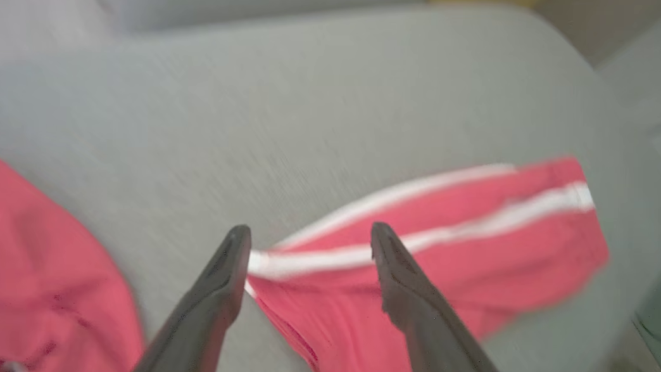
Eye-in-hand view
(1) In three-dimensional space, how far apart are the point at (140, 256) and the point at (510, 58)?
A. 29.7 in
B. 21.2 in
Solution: B
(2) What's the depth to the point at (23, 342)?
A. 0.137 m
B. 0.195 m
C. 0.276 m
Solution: A
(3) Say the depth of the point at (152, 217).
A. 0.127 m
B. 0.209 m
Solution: B
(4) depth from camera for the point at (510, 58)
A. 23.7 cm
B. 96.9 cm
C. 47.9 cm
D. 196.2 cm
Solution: C
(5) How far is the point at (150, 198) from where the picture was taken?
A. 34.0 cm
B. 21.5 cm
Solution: B
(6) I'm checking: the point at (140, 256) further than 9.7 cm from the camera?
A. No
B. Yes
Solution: B
